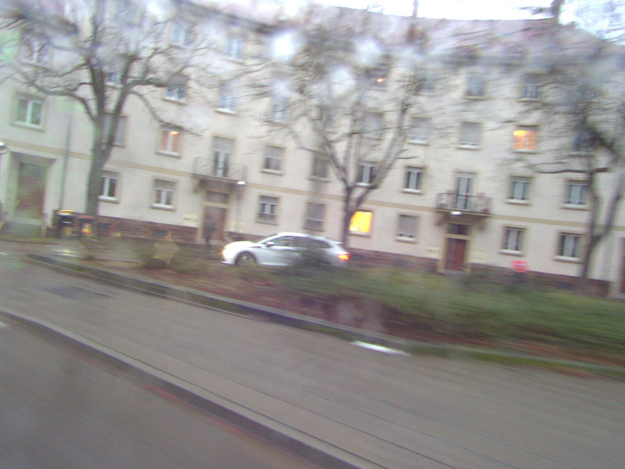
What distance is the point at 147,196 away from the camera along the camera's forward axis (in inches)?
870

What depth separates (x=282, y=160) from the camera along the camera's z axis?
2440cm

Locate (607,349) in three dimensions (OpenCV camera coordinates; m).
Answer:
(4.18, 1.57, 5.47)

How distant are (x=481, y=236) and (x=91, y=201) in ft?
71.2

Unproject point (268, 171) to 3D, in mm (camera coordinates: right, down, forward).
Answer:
(-2752, -3816, 24298)

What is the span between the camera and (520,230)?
23857 millimetres

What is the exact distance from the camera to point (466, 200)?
77.3 feet

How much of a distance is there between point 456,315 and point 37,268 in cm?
953

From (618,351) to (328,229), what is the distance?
784 inches

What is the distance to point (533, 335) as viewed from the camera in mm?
5664

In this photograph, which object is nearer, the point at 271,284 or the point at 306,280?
the point at 306,280

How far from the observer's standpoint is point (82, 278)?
28.0 feet

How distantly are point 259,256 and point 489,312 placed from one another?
9.09m

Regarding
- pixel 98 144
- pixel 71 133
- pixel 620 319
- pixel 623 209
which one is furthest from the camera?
pixel 623 209

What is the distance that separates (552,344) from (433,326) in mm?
1720

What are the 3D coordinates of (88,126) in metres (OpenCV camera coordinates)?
(-12.05, -5.60, 20.78)

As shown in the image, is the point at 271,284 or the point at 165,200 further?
the point at 165,200

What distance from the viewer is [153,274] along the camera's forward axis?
30.4ft

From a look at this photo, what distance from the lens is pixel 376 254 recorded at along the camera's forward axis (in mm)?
24710

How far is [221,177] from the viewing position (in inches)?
932

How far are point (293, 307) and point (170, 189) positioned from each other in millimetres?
18375

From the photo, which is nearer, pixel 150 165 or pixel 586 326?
pixel 586 326

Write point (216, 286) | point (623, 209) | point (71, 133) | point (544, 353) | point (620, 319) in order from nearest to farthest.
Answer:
point (544, 353), point (620, 319), point (216, 286), point (71, 133), point (623, 209)
